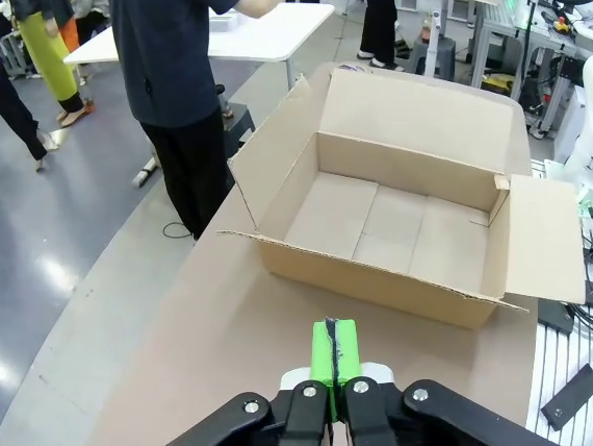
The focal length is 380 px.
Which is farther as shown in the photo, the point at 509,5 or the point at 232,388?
the point at 509,5

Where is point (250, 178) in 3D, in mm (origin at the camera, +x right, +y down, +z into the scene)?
(-61, -58, 490)

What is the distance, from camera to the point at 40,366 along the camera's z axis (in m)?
1.391

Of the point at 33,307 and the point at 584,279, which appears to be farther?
the point at 33,307

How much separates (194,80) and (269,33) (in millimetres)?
426

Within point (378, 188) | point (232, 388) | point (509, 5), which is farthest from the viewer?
point (509, 5)

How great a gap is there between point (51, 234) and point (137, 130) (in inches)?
38.05

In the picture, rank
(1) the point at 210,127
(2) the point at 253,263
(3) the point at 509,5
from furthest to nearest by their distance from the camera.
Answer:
(3) the point at 509,5
(1) the point at 210,127
(2) the point at 253,263

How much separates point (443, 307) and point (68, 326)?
1703mm

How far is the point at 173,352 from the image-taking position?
0.527 meters

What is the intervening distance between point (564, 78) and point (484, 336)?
2119mm

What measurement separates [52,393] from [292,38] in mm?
1767

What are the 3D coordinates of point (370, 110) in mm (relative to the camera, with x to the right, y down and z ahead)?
(134, -204, 655)

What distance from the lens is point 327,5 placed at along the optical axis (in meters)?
1.438

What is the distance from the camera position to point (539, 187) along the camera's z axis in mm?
527

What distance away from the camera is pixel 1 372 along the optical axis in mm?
1362

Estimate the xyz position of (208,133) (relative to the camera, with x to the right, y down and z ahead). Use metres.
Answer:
(-0.279, -0.282, 1.151)

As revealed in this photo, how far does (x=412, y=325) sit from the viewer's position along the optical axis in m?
0.527

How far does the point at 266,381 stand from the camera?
0.492 meters

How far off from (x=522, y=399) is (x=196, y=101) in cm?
107.0

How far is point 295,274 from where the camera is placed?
57.5 centimetres

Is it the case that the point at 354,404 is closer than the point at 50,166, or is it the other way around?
the point at 354,404

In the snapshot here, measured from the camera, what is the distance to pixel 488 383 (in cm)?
45.5
